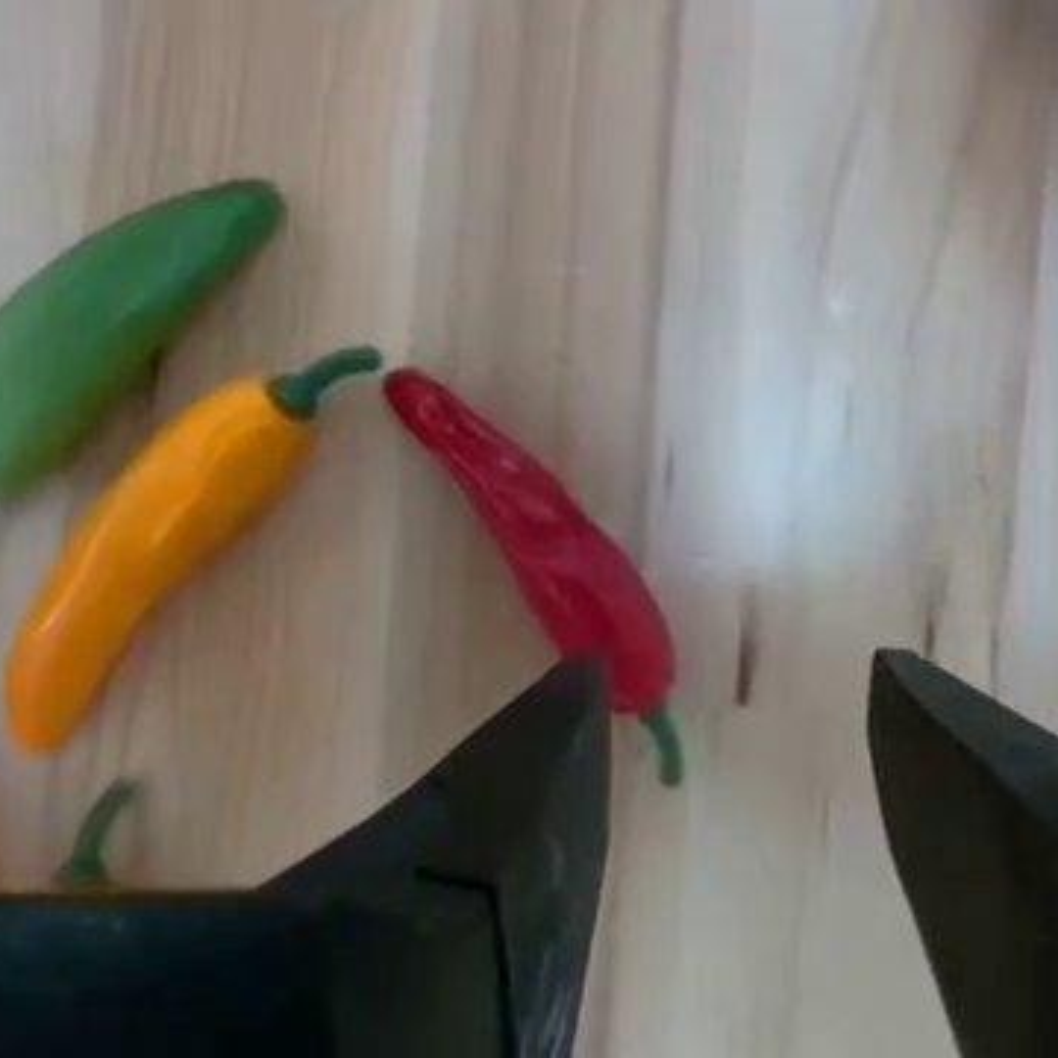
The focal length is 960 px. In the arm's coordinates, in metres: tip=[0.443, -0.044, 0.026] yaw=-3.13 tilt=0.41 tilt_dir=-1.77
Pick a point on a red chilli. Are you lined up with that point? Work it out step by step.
Red chilli: at (536, 545)
Going straight down, the gripper lands at: (707, 674)
Offset right in the image ≈ -0.024 m
Offset up in the image ≈ 0.017 m
Image right, in the arm's axes = (cos(yaw), sin(yaw)) = (cos(-3.13), sin(-3.13)) = (-1.000, -0.012)
Image up, in the arm's axes = (-sin(yaw), cos(yaw)) = (0.012, -1.000)
Move = offset right × image right + offset up × image up = -0.024 × (-1.000, -0.012) + 0.017 × (0.012, -1.000) = (0.024, -0.017) m
Target = tip + move = (0.443, -0.044) + (0.024, -0.017) = (0.467, -0.061) m
Distance to move = √(0.024² + (-0.017)²) = 0.029 m
Lined up (within 0.02 m)? 0.029 ≥ 0.02, so no
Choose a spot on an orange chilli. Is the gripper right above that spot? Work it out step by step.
Orange chilli: at (163, 542)
Going straight down, the gripper lands at: (707, 674)
Offset right in the image ≈ -0.069 m
Offset up in the image ≈ 0.017 m
Image right, in the arm's axes = (cos(yaw), sin(yaw)) = (cos(-3.13), sin(-3.13)) = (-1.000, -0.012)
Image up, in the arm's axes = (-sin(yaw), cos(yaw)) = (0.012, -1.000)
Move = offset right × image right + offset up × image up = -0.069 × (-1.000, -0.012) + 0.017 × (0.012, -1.000) = (0.069, -0.016) m
Target = tip + move = (0.443, -0.044) + (0.069, -0.016) = (0.512, -0.060) m
Distance to move = √(0.069² + (-0.016)²) = 0.071 m
Lined up (within 0.02 m)? 0.071 ≥ 0.02, so no
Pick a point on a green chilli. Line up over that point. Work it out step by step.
Green chilli: at (86, 324)
Going straight down, the gripper lands at: (707, 674)
Offset right in the image ≈ -0.078 m
Offset up in the image ≈ 0.044 m
Image right, in the arm's axes = (cos(yaw), sin(yaw)) = (cos(-3.13), sin(-3.13)) = (-1.000, -0.012)
Image up, in the arm's axes = (-sin(yaw), cos(yaw)) = (0.012, -1.000)
Move = offset right × image right + offset up × image up = -0.078 × (-1.000, -0.012) + 0.044 × (0.012, -1.000) = (0.079, -0.043) m
Target = tip + move = (0.443, -0.044) + (0.079, -0.043) = (0.522, -0.087) m
Distance to move = √(0.079² + (-0.043)²) = 0.090 m
Lined up to begin with (within 0.02 m)? 0.090 ≥ 0.02, so no
